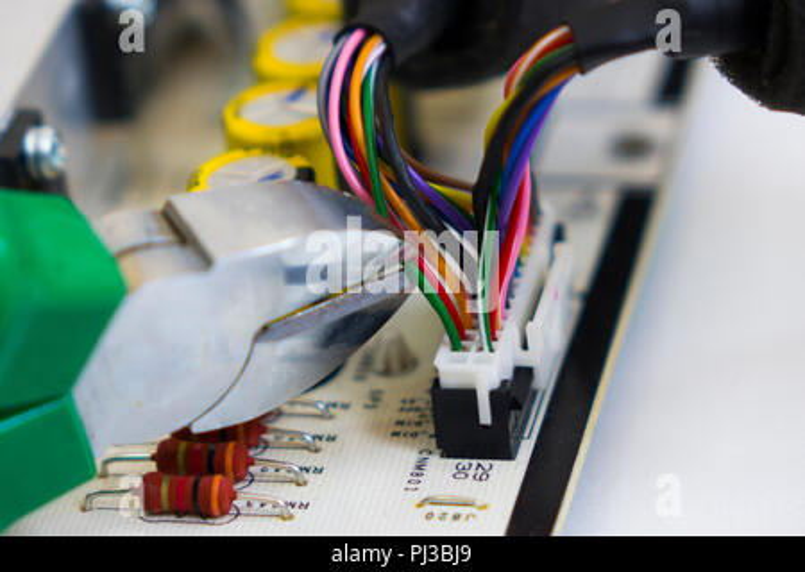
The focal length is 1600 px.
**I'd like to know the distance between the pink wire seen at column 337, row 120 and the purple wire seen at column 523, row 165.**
0.017 metres

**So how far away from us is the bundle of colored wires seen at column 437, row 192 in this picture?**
0.141 metres

